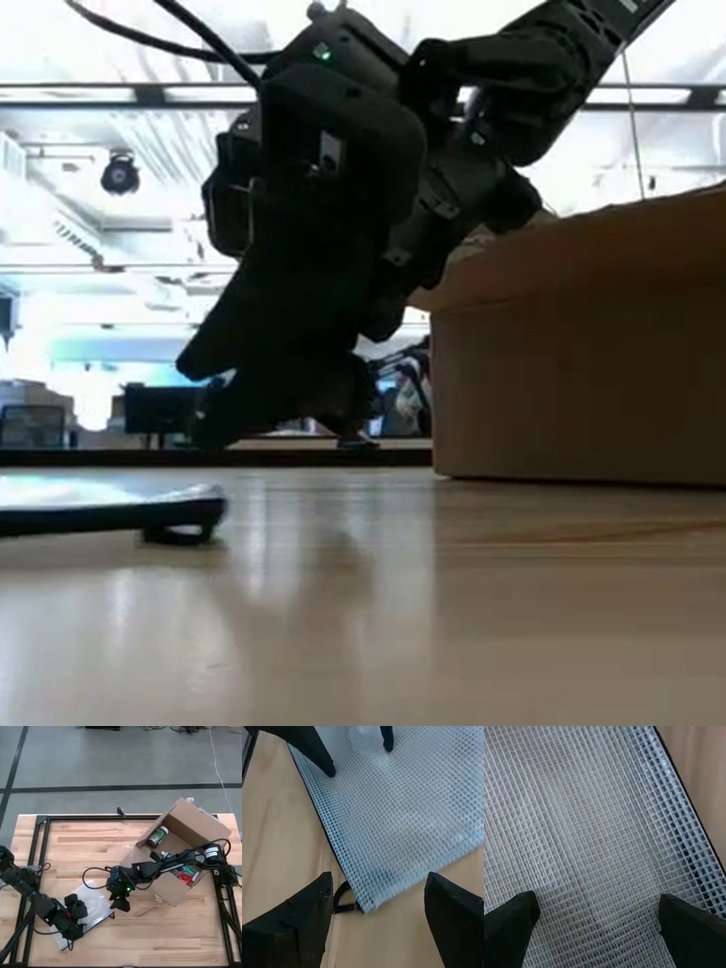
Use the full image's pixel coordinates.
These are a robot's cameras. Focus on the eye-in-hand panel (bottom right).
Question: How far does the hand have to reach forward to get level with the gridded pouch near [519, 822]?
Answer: 1.4 centimetres

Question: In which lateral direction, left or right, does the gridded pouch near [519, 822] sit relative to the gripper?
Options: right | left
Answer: left

